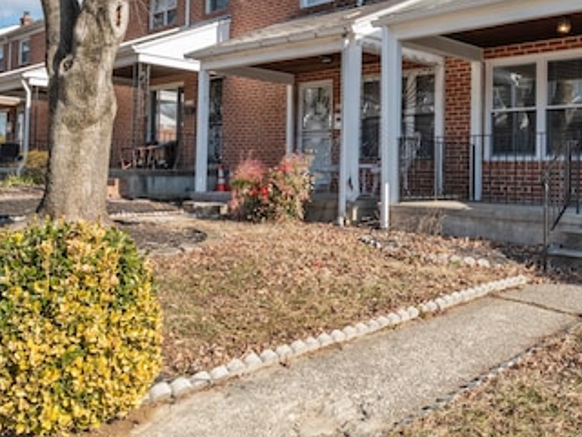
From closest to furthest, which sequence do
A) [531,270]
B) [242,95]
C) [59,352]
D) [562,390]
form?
[59,352], [562,390], [531,270], [242,95]

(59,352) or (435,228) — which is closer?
(59,352)

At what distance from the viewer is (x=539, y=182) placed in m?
9.67

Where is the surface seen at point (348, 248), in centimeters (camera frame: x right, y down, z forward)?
(67, 35, 744)

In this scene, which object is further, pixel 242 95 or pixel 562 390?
pixel 242 95

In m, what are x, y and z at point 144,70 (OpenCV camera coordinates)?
(-3.44, -3.48, 14.42)

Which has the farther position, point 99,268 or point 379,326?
point 379,326

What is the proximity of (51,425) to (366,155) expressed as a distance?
9.83 metres

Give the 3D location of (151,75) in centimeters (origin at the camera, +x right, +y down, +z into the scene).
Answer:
(-371, -381, 1638)

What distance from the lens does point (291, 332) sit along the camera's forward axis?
14.7 ft

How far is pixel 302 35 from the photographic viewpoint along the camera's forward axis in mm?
9901

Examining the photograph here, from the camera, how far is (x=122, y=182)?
1383cm

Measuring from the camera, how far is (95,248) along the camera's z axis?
306 cm

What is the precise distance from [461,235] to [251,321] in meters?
4.61

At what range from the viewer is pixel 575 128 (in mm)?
9527

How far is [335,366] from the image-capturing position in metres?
3.96

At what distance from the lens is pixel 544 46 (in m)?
9.67

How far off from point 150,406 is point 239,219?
6680 millimetres

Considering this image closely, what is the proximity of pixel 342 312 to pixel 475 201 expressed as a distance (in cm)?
562

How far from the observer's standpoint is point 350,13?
11.1m

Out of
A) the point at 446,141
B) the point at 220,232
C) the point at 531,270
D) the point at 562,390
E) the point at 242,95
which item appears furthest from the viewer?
the point at 242,95

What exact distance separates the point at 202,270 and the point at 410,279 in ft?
6.67

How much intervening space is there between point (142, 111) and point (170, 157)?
5.55 feet
